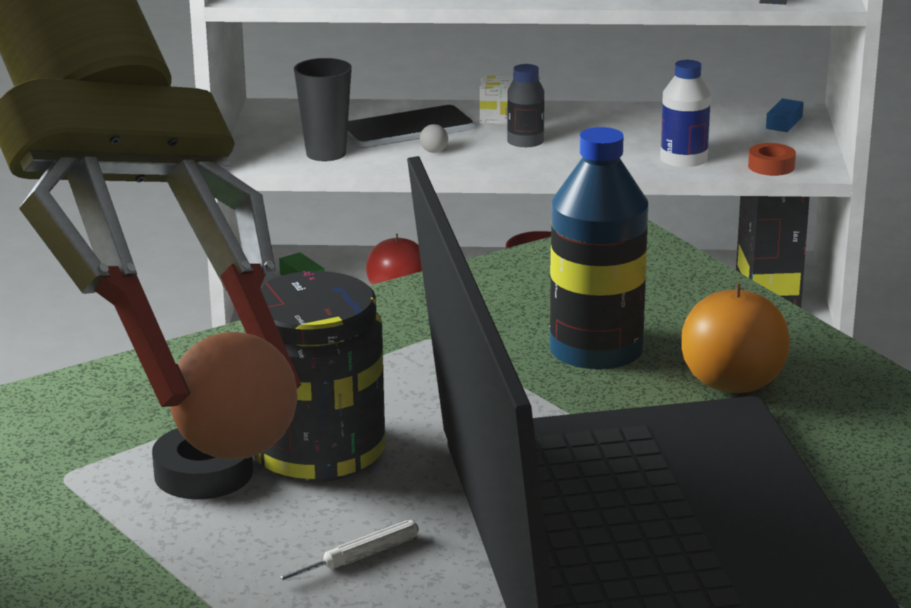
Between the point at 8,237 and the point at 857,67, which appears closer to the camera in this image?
the point at 857,67

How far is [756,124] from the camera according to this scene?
8.047ft

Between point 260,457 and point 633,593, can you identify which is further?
point 260,457

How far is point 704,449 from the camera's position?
1.300 m

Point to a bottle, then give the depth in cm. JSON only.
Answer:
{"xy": [598, 258], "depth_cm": 138.7}

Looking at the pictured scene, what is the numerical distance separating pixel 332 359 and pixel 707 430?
257mm

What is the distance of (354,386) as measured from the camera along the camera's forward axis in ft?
4.147

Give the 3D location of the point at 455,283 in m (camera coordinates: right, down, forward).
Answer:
(0.000, -0.011, 1.111)

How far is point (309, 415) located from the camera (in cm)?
126.3

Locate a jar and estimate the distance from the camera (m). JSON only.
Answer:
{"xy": [329, 374], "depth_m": 1.252}

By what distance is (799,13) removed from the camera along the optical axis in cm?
220.0

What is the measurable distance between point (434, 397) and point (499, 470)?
322mm

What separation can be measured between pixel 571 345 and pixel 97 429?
0.334 m

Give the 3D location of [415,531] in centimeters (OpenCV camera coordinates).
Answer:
(-2.4, 13.8, 122.6)

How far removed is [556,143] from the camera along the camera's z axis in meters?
2.402

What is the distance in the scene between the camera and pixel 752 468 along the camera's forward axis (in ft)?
4.197

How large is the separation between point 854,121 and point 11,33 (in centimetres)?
148.6

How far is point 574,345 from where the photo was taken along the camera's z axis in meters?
1.423
